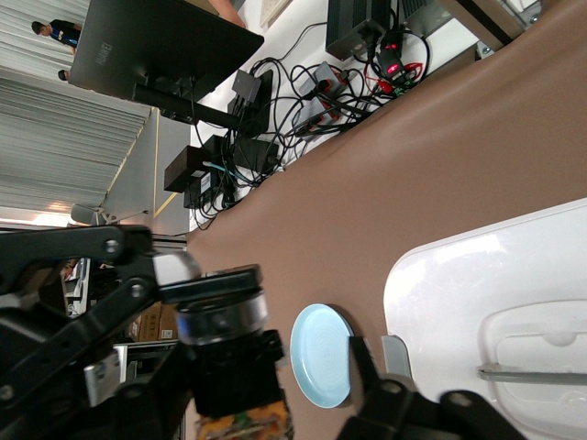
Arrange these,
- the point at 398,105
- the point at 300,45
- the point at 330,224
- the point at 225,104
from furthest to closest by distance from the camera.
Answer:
the point at 225,104, the point at 300,45, the point at 330,224, the point at 398,105

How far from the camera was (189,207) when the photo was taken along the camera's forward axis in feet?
3.987

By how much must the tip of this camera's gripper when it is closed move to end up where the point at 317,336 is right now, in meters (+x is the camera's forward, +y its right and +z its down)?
(0.519, 0.053, 0.163)

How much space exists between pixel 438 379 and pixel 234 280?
0.933 feet

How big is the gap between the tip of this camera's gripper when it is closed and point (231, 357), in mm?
38

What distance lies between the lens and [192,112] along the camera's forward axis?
92.3cm

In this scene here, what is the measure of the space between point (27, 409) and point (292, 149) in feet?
2.458

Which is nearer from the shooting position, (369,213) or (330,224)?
(369,213)

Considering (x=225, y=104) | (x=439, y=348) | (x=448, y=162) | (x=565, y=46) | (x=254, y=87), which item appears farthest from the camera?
(x=225, y=104)

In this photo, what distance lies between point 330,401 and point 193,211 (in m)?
0.804

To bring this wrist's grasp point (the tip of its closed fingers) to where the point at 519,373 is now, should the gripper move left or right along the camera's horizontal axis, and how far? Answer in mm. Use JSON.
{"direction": "right", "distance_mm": 185}

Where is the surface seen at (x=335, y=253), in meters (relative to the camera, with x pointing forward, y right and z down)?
(0.686, 0.076, 0.062)

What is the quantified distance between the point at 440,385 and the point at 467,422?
27.6 cm

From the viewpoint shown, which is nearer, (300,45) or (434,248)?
(434,248)

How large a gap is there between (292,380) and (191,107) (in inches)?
27.75

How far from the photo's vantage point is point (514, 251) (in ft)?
0.971

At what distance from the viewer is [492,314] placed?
0.304 m

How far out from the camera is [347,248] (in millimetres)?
660

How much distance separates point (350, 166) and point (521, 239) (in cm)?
41.0

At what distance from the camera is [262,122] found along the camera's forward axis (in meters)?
0.963

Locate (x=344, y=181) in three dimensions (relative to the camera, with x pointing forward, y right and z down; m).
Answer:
(0.685, 0.094, -0.076)

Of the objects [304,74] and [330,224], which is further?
[304,74]

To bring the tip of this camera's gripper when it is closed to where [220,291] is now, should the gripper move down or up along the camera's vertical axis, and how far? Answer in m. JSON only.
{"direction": "up", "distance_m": 0.033}

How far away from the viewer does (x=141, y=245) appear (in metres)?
0.166

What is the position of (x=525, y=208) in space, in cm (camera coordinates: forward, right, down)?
(42.9, 27.9, -1.6)

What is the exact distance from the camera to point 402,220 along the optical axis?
22.48 inches

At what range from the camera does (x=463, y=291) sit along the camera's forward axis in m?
0.326
